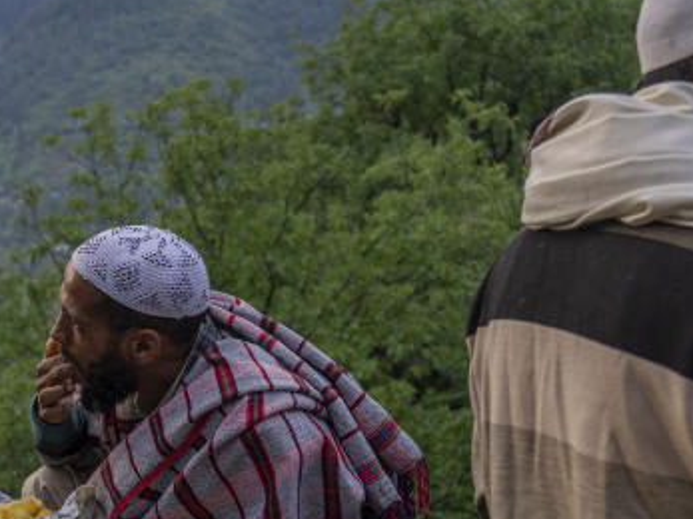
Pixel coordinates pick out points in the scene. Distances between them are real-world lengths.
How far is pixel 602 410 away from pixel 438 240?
37.5ft

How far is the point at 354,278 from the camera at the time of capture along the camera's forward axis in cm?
1185

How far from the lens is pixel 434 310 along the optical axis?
41.0 feet

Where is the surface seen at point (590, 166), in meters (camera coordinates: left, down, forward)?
(-0.33, -0.13, 1.75)

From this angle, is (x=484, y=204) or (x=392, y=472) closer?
(x=392, y=472)

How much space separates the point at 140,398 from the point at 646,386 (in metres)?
1.57

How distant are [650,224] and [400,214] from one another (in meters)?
11.2

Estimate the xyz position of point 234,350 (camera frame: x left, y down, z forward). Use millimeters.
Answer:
(266, 215, 2901)

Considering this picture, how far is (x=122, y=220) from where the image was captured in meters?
11.5

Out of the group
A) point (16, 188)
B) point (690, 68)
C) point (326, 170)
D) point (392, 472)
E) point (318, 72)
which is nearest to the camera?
point (690, 68)

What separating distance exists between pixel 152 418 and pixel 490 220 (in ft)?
37.0

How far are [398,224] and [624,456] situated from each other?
11575 mm

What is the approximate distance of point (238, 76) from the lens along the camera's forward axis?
13.5 m

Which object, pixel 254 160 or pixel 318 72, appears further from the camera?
pixel 318 72

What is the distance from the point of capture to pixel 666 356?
158 cm

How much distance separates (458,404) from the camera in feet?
48.8

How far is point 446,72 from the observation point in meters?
25.0

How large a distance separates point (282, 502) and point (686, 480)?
1.32 metres

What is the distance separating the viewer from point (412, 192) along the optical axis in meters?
14.5

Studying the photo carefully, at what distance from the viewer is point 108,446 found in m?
3.15

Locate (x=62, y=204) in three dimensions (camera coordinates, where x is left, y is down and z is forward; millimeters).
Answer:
(3127, -603, 13465)

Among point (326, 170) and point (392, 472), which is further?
point (326, 170)

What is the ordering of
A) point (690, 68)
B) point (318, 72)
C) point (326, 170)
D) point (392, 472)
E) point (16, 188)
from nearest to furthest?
point (690, 68) → point (392, 472) → point (16, 188) → point (326, 170) → point (318, 72)
